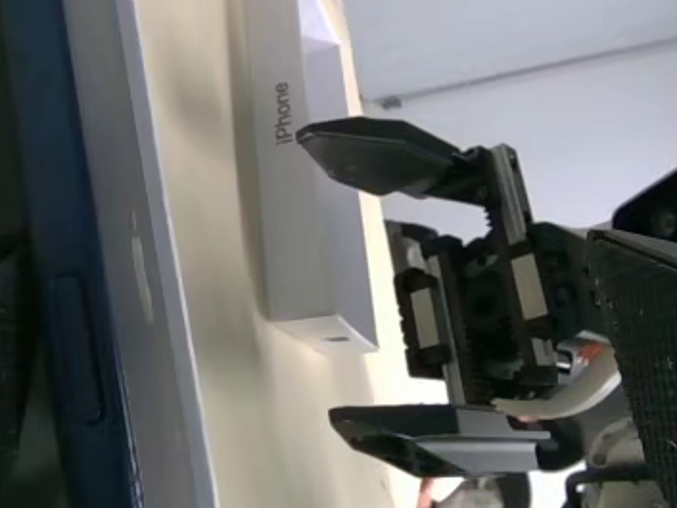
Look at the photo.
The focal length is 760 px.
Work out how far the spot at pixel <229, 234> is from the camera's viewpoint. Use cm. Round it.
30 cm
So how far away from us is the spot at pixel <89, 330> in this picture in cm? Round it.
8 cm
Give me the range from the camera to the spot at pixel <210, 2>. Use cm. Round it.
33 cm
